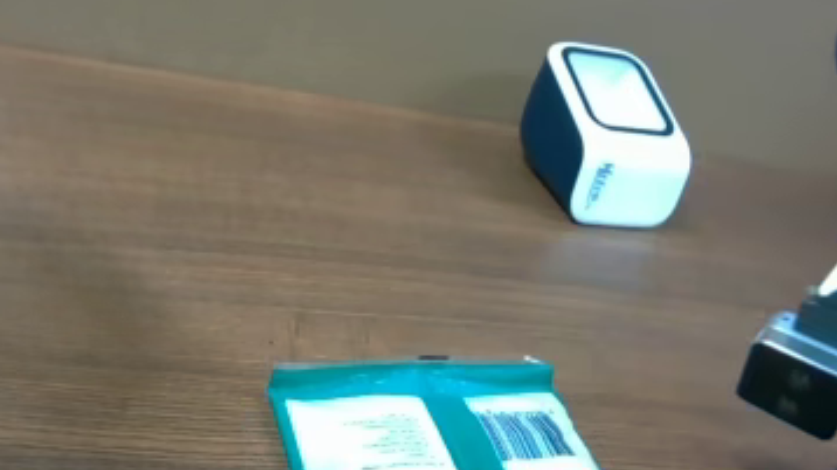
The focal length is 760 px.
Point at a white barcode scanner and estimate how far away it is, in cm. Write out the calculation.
Location: (604, 139)
Edges: (522, 134), (681, 134)
Size in the image = 681 - 522 = 159 px
Actual size ≈ 11.1 cm
Distance from the camera = focal length × actual size / size in the image = 760 × 11.1 / 159 = 53.1 cm
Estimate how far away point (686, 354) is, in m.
0.434
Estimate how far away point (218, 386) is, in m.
0.338
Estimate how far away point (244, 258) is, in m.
0.418
